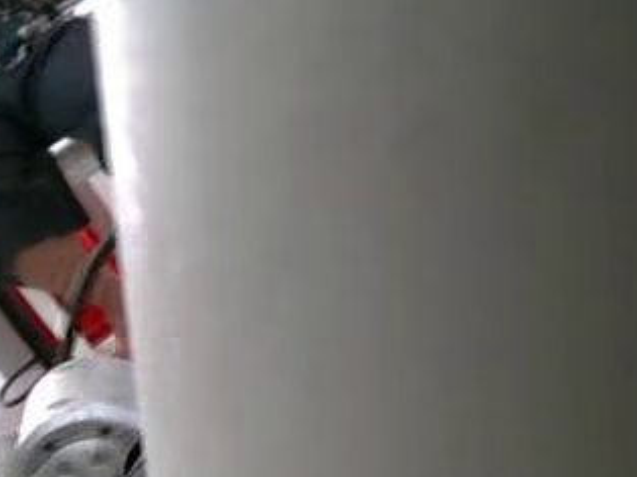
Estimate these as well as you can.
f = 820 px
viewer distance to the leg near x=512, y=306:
4.6cm
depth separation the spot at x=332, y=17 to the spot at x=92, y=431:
22.2cm
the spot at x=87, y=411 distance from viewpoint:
26.7cm
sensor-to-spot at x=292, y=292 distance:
5.0cm
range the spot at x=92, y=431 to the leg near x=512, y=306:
24.5cm
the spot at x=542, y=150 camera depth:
4.3cm
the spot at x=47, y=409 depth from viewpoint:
27.0cm
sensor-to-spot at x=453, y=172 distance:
4.5cm
